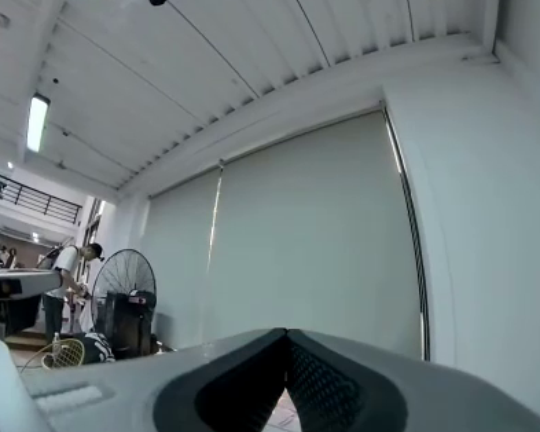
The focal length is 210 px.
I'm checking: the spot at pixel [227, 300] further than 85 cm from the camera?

Yes.

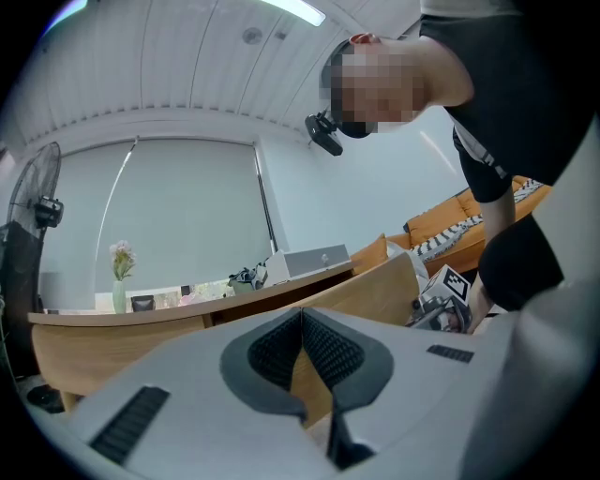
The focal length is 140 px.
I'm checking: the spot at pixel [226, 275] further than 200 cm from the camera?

No.

